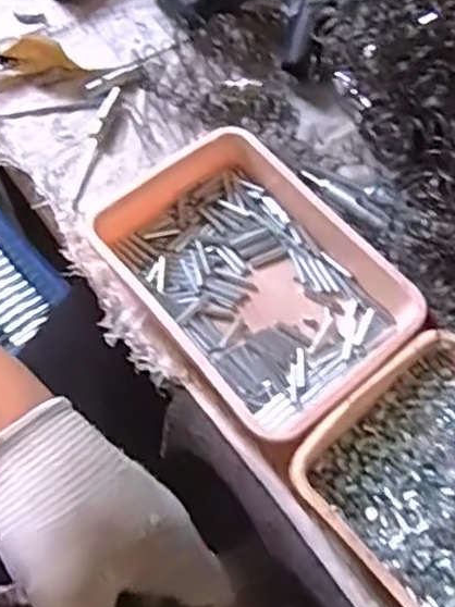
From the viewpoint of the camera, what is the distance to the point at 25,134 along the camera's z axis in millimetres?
543

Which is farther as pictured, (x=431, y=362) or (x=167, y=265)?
(x=167, y=265)

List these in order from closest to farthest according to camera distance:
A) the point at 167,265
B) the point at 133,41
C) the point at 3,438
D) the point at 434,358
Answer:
the point at 3,438
the point at 434,358
the point at 167,265
the point at 133,41

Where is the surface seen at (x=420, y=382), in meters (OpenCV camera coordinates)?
(0.120, 0.049, 0.434)

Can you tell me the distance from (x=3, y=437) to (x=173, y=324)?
18.6 centimetres

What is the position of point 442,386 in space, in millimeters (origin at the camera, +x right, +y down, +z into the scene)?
(134, 52, 433)

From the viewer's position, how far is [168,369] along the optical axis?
17.84 inches

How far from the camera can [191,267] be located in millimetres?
482

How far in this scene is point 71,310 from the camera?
627 millimetres

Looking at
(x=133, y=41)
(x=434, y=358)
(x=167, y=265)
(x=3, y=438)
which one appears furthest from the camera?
(x=133, y=41)

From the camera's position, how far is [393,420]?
42.9 centimetres

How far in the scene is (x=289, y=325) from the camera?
1.530 ft

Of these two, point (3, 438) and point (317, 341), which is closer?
point (3, 438)

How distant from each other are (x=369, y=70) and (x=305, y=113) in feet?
0.248

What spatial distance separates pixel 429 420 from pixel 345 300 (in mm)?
96

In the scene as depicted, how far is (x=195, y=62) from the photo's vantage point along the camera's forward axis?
0.568m

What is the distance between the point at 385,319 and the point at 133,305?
0.170m

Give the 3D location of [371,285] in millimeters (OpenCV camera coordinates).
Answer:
(98, -12, 471)

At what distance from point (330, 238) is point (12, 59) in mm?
297

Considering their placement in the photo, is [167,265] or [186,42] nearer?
[167,265]

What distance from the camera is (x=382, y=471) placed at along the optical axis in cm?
41.8

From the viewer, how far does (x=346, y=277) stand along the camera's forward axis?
1.576 feet

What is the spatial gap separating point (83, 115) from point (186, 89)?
0.085m
